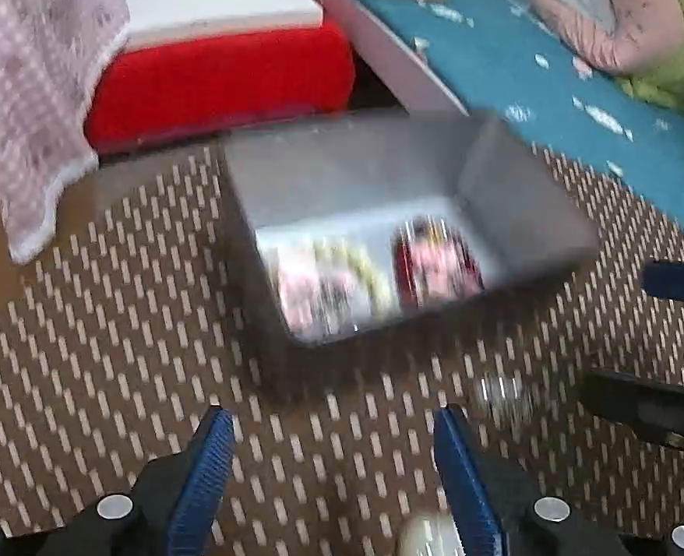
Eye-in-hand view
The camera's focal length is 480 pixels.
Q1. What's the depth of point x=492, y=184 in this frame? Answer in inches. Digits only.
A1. 9.9

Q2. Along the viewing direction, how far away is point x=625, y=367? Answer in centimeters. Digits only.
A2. 23.4

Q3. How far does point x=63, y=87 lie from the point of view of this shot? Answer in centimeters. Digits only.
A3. 69.4

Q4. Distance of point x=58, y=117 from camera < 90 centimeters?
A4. Yes

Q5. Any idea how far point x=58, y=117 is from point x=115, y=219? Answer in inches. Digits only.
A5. 21.3

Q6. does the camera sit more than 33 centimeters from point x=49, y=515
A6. No

